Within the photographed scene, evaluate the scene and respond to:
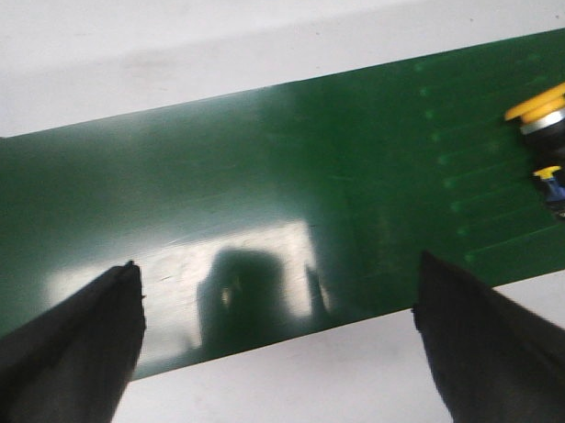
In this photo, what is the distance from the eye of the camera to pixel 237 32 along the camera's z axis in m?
0.339

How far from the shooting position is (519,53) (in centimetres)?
27.3

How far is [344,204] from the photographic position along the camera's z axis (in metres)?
0.266

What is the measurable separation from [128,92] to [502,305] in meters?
0.298

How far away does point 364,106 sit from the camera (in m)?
0.272

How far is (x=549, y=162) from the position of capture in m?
0.264

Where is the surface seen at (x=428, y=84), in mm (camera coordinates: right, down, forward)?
(88, -76, 269)

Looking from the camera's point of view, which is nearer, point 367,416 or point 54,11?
point 367,416

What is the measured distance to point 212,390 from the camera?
0.288 meters

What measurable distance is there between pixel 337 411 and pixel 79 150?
224 mm

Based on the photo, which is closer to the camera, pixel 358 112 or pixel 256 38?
pixel 358 112

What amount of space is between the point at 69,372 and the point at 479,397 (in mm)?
74

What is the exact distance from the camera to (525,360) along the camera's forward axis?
0.074 meters

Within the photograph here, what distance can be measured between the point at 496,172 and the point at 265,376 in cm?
18.8

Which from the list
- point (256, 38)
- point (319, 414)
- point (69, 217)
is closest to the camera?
point (69, 217)

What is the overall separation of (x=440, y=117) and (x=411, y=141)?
22 mm

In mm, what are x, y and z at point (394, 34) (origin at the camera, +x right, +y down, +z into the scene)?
(84, -133, 333)

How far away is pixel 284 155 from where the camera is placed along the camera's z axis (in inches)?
10.57

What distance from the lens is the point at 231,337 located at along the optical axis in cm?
25.6

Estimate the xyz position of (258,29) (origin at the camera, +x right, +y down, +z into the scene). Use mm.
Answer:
(-18, -139, 340)

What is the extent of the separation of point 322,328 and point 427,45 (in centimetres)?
21.9

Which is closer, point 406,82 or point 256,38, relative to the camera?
point 406,82

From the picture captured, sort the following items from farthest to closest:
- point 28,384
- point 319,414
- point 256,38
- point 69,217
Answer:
point 256,38 > point 319,414 > point 69,217 > point 28,384
